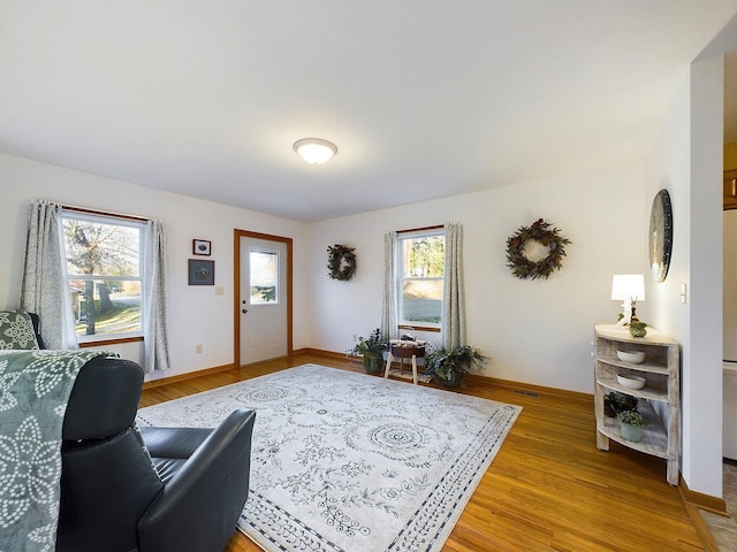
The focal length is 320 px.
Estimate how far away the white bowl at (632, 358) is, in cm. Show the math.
Endpoints: (617, 356), (644, 357)
True span ≈ 18.8 cm
Span in pixels = √((644 − 617)² + (357 − 356)²) = 27 px
Depth = focal length × true span ÷ span in pixels = 320 × 18.8 ÷ 27 = 222.8 cm
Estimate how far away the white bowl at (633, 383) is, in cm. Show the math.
Endpoints: (617, 380), (645, 382)
True span ≈ 19.4 cm
Span in pixels = √((645 − 617)² + (382 − 380)²) = 28 px
Depth = focal length × true span ÷ span in pixels = 320 × 19.4 ÷ 28 = 221.7 cm
